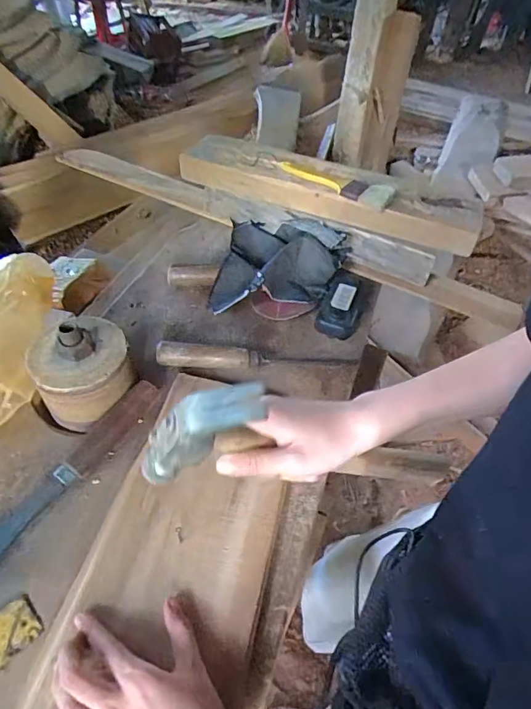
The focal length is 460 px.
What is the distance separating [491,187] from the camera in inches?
80.09

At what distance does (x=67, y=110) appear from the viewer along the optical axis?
7.679ft

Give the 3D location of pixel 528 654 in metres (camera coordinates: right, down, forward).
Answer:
(0.119, 0.136, 0.209)

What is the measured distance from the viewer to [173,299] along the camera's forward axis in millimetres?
638

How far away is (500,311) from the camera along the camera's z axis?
64.2 cm

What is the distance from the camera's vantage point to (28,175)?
1.717m

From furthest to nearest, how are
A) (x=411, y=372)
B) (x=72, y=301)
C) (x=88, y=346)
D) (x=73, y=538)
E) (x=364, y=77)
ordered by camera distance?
(x=364, y=77) > (x=411, y=372) > (x=72, y=301) > (x=88, y=346) > (x=73, y=538)

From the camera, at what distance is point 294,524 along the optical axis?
44.6cm

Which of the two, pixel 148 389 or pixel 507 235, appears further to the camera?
pixel 507 235

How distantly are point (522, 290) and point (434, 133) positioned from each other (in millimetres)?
1204

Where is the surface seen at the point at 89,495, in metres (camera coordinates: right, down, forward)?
(-0.172, 0.137, 0.451)

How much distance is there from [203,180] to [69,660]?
623 mm

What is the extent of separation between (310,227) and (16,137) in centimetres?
162.6

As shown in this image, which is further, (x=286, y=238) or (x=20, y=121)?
(x=20, y=121)

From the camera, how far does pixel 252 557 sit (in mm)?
417

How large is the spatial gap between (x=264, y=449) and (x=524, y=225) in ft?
6.561

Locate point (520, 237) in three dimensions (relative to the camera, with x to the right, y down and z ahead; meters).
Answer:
(1.056, -0.486, 1.914)

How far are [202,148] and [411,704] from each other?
0.711 metres

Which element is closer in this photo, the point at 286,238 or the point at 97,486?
the point at 97,486

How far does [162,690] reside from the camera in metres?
0.317

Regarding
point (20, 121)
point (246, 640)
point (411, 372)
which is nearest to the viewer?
point (246, 640)

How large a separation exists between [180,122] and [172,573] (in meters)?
2.288

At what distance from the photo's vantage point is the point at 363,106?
2.104 m
